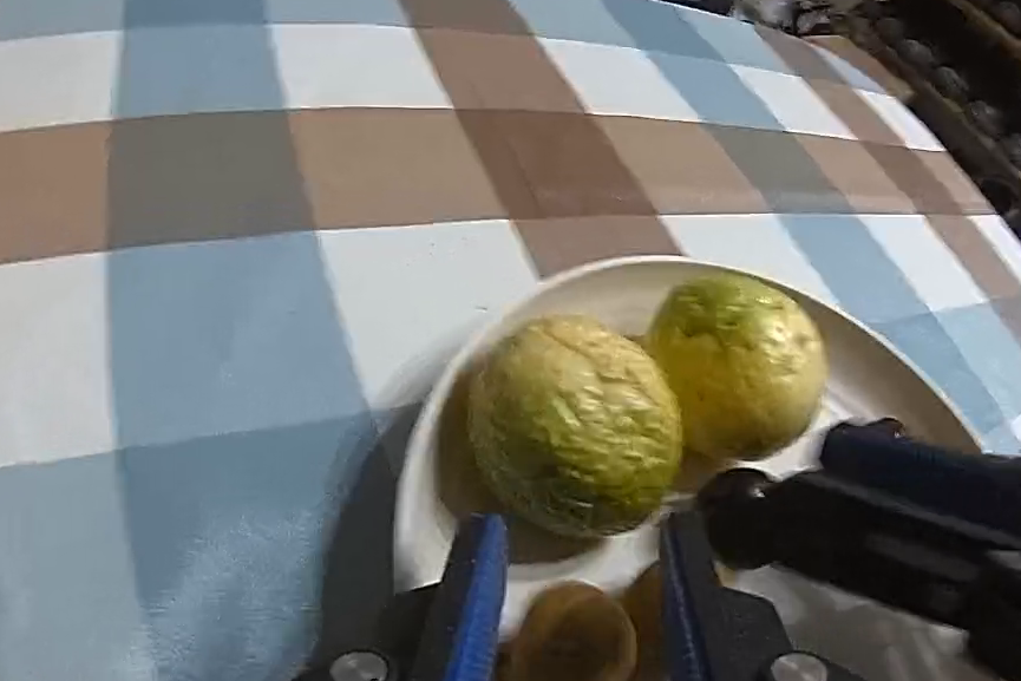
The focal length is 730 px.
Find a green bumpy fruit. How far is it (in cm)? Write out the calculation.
Location: (574, 421)
Edges: (512, 334), (637, 523)
Span in pixels = √((637 − 512)² + (523 − 334)²) = 227 px
Physical span ≈ 5.5 cm
Distance = focal length × physical span ÷ span in pixels = 730 × 5.5 ÷ 227 = 17.7 cm
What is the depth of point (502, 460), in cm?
16.9
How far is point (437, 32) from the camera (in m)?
0.35
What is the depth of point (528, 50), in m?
0.37
